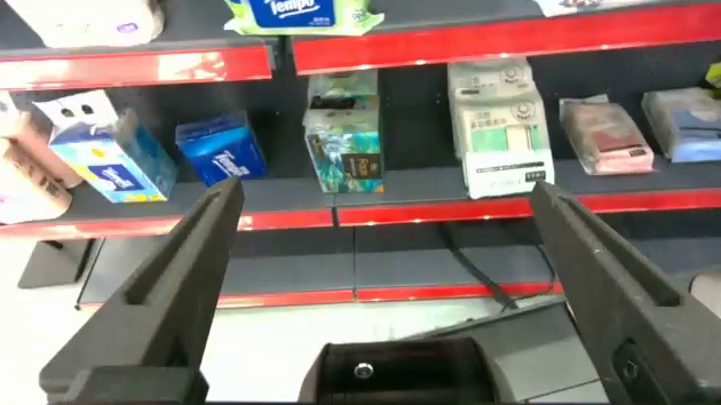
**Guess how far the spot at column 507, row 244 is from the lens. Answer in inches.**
Roughly 45.0 in.

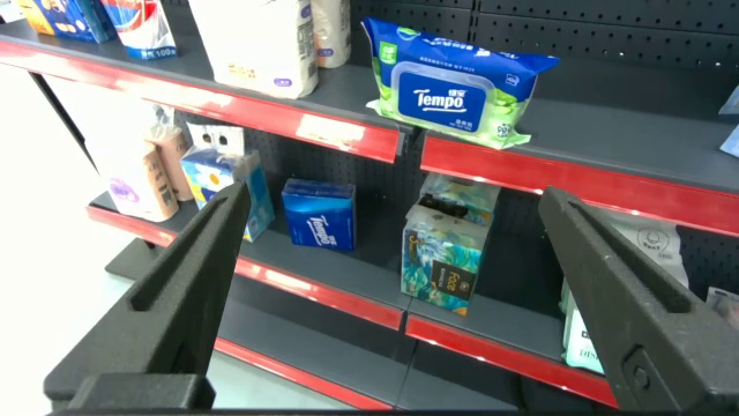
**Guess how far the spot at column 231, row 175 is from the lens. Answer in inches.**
Roughly 30.7 in.

